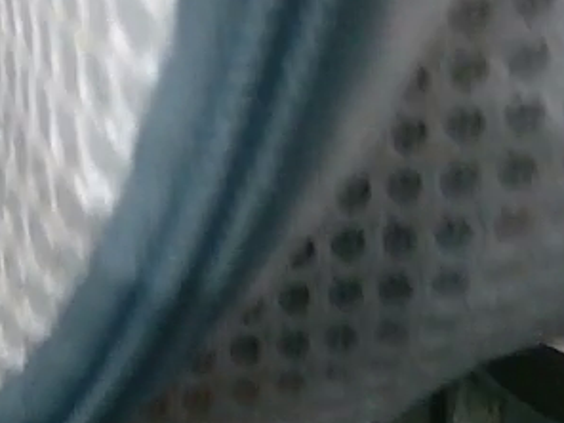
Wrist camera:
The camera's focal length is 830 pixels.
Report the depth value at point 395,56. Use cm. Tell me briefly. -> Point 395,56 sits 5.7 centimetres from the camera.
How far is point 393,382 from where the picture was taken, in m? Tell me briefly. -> The depth of point 393,382 is 0.079 metres.
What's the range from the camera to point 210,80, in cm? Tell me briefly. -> Point 210,80 sits 5.3 centimetres from the camera.
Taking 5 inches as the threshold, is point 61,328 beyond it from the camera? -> no
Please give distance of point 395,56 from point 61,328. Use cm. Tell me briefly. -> Straight-line distance, point 395,56 to point 61,328: 3.2 centimetres.
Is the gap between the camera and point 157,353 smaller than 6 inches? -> yes
